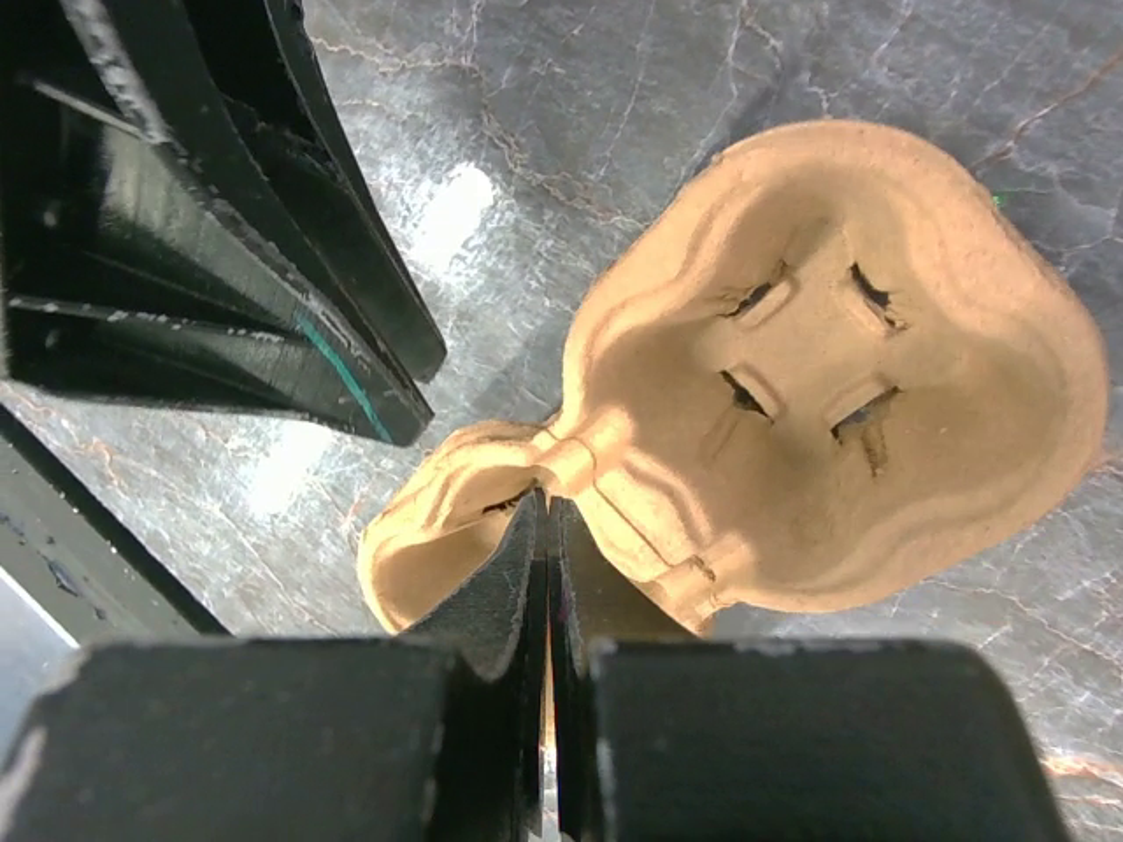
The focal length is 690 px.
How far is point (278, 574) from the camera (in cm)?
34.6
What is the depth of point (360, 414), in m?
0.15
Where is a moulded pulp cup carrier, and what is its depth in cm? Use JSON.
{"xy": [983, 299], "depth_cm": 13.4}
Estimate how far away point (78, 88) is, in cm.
9.6
